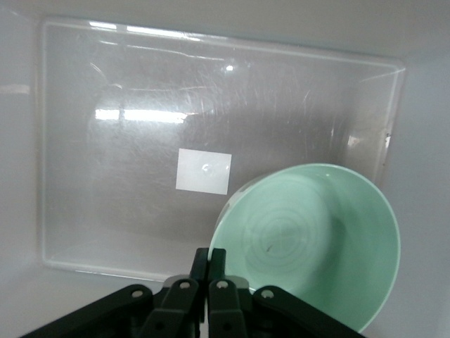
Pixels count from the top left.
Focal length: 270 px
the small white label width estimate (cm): 4
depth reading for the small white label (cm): 23
